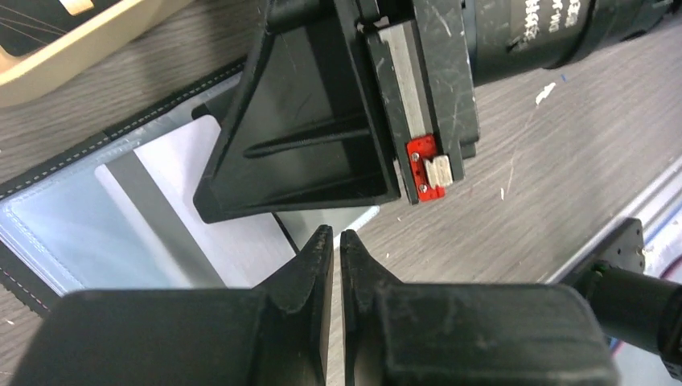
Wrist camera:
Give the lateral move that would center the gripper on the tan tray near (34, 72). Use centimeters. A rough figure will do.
Maybe 8 cm to the left.
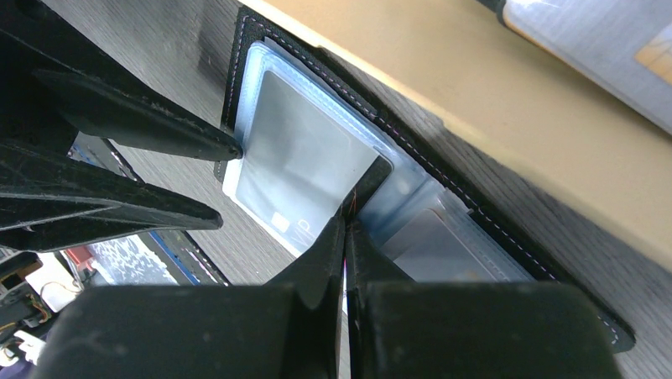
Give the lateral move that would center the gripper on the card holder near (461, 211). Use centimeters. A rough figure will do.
Maybe 4 cm to the right.
